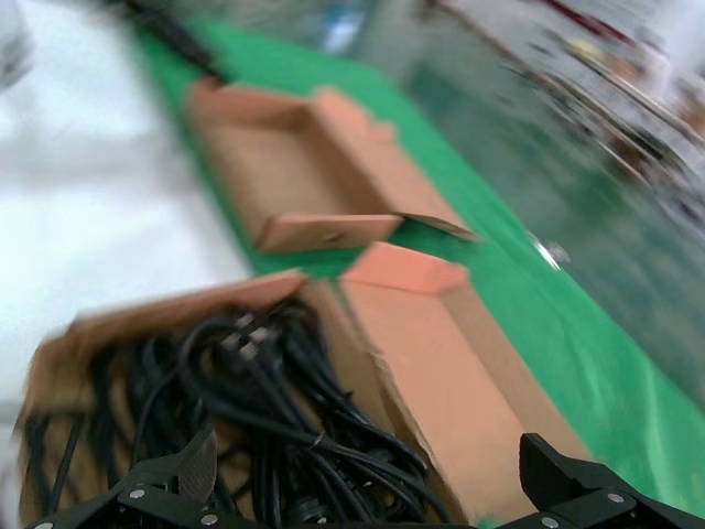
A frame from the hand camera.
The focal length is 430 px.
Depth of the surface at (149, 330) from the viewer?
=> around 30.6 cm
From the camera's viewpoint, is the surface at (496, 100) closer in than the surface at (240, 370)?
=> no
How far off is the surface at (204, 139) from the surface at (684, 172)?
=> around 513.6 cm
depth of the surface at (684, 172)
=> around 422.5 cm
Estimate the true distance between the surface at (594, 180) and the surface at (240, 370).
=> around 438.9 cm
